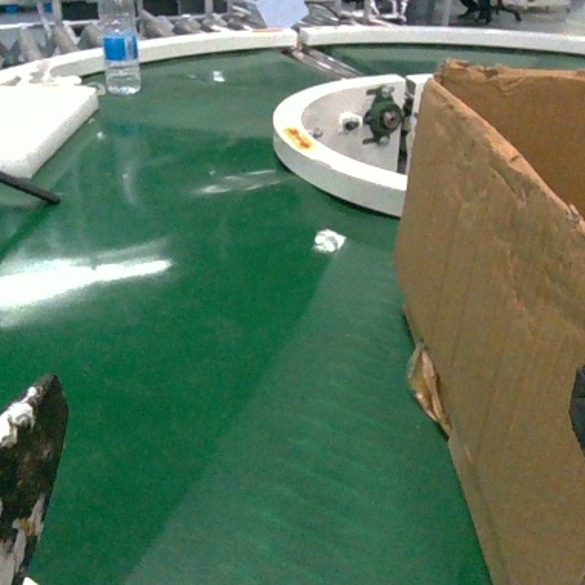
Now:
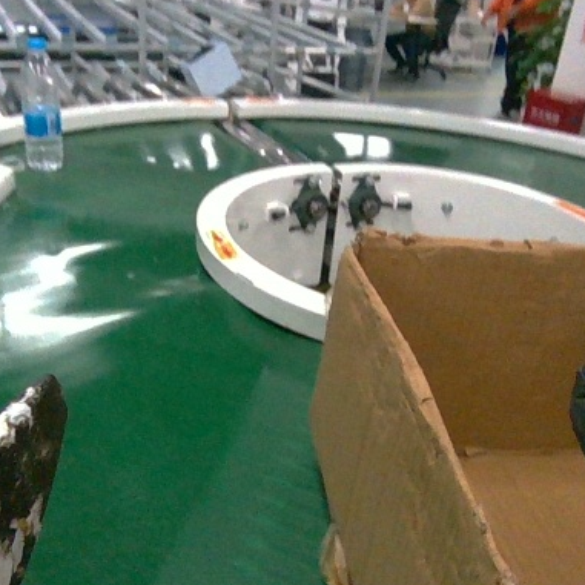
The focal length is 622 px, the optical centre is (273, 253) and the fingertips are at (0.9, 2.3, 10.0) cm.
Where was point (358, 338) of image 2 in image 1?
[443, 150]
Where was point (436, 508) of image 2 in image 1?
[528, 241]
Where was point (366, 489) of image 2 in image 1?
[453, 285]
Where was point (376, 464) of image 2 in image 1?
[464, 253]
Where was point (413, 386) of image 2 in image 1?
[502, 153]
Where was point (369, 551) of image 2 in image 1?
[458, 338]
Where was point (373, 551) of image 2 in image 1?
[463, 333]
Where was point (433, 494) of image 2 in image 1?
[523, 232]
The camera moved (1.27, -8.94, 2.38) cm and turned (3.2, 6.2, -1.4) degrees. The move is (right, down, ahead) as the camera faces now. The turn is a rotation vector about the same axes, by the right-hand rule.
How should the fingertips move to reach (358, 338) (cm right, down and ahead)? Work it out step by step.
In image 1: (443, 150)
Lens distortion: small
Corrected for the turn = (443, 150) rotated by (-3.2, -6.2, 1.4) degrees = (373, 191)
Shift in y = 191 - 338 = -147 px
Pixels from centre = 191 - 253 = -62 px
Depth = (focal length * move down - pixels from centre * move ahead) / shift = (622 * (-8.94) - (-62) * 2.38) / (-147) = (-5560.68 - (-147.56)) / (-147) = -5413.12 / (-147) = 36.8 cm
Right of the camera = (x - centre x) * depth / focal length = (358 - 273) * 36.8 / 622 = 5.0 cm
Down from the camera = (y - centre y) * depth / focal length = (338 - 253) * 36.8 / 622 = 5.0 cm
From the fingertips = (right, down, depth) - fingertips = (5.0, 5.0, 36.8) - (0.9, 2.3, 10.0) = (4.1, 2.7, 26.8) cm
Between the fingers? no
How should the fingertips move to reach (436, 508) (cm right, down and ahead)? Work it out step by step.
In image 1: (528, 241)
Lens distortion: small
Corrected for the turn = (528, 241) rotated by (-3.2, -6.2, 1.4) degrees = (452, 281)
Shift in y = 281 - 508 = -227 px
Pixels from centre = 281 - 253 = 28 px
Depth = (focal length * move down - pixels from centre * move ahead) / shift = (622 * (-8.94) - 28 * 2.38) / (-227) = (-5560.68 - 66.64) / (-227) = -5627.32 / (-227) = 24.8 cm
Right of the camera = (x - centre x) * depth / focal length = (436 - 273) * 24.8 / 622 = 6.5 cm
Down from the camera = (y - centre y) * depth / focal length = (508 - 253) * 24.8 / 622 = 10.2 cm
From the fingertips = (right, down, depth) - fingertips = (6.5, 10.2, 24.8) - (0.9, 2.3, 10.0) = (5.6, 7.9, 14.8) cm
Between the fingers? no
